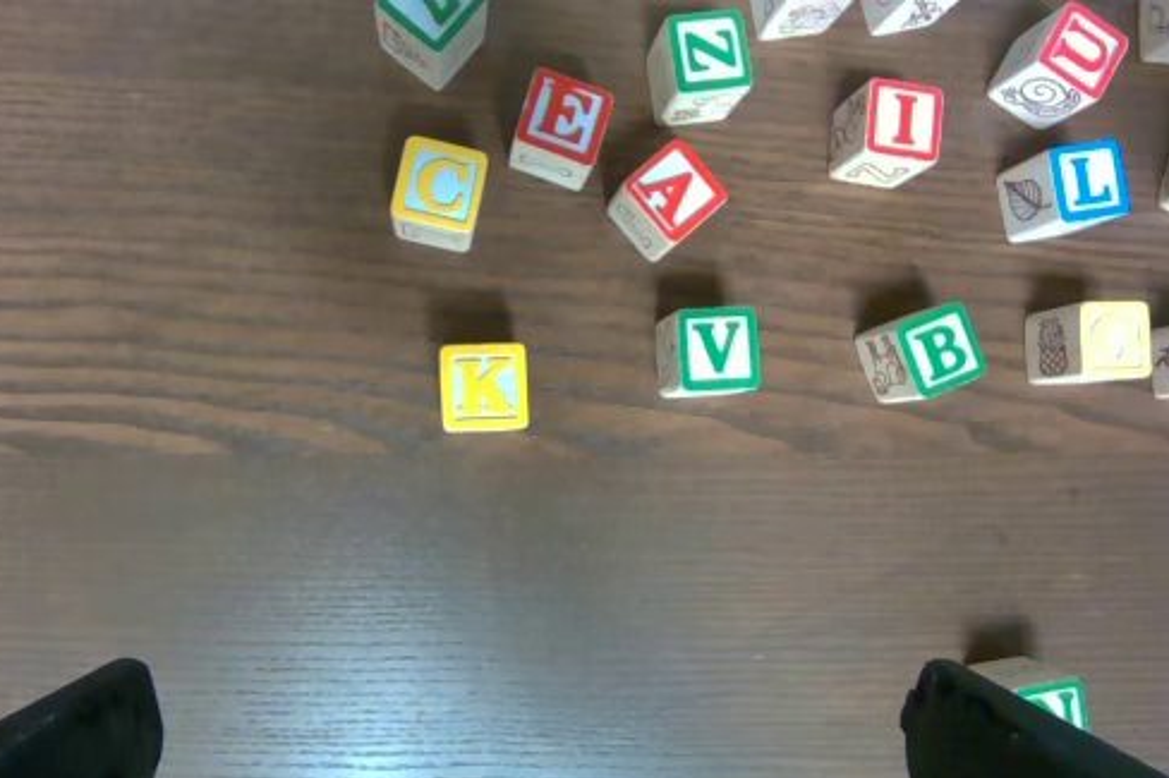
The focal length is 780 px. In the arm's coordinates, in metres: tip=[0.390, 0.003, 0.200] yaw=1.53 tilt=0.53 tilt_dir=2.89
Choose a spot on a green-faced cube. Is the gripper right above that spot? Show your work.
Green-faced cube: pixel (698, 58)
Where the gripper would land: (457, 548)
Error right in the picture ≈ 0.085 m
Error up in the picture ≈ 0.183 m
Picture right, in the arm's axes = (cos(yaw), sin(yaw)) = (cos(1.53), sin(1.53)) = (0.041, 0.999)
Picture up, in the arm's axes = (-sin(yaw), cos(yaw)) = (-0.999, 0.041)
Move = error right × picture right + error up × picture up = 0.085 × (0.041, 0.999) + 0.183 × (-0.999, 0.041) = (-0.179, 0.092) m
Target = tip + move = (0.390, 0.003) + (-0.179, 0.092) = (0.211, 0.095) m
Distance to move = √((-0.179)² + 0.092²) = 0.201 m
Lined up (within 0.02 m)? 0.201 ≥ 0.02, so no
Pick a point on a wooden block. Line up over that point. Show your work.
Wooden block: pixel (889, 118)
Where the gripper would land: (457, 548)
Error right in the picture ≈ 0.159 m
Error up in the picture ≈ 0.165 m
Picture right, in the arm's axes = (cos(yaw), sin(yaw)) = (cos(1.53), sin(1.53)) = (0.041, 0.999)
Picture up, in the arm's axes = (-sin(yaw), cos(yaw)) = (-0.999, 0.041)
Move = error right × picture right + error up × picture up = 0.159 × (0.041, 0.999) + 0.165 × (-0.999, 0.041) = (-0.158, 0.166) m
Target = tip + move = (0.390, 0.003) + (-0.158, 0.166) = (0.232, 0.169) m
Distance to move = √((-0.158)² + 0.166²) = 0.229 m
Lined up to begin with (within 0.02 m)? 0.229 ≥ 0.02, so no
